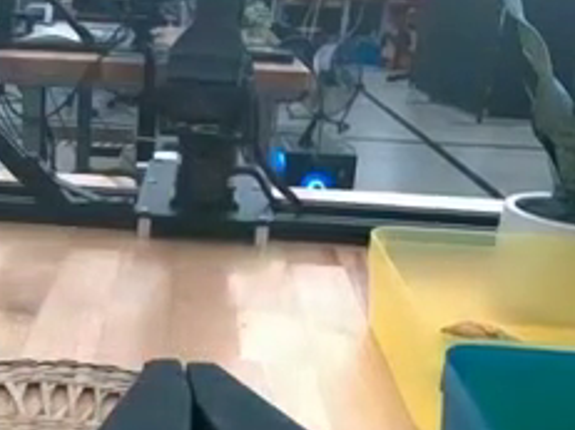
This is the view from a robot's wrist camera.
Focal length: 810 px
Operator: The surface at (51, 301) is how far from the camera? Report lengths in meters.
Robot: 0.576
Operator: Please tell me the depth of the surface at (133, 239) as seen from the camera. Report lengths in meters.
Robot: 0.733
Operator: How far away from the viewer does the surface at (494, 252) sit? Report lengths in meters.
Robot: 0.645
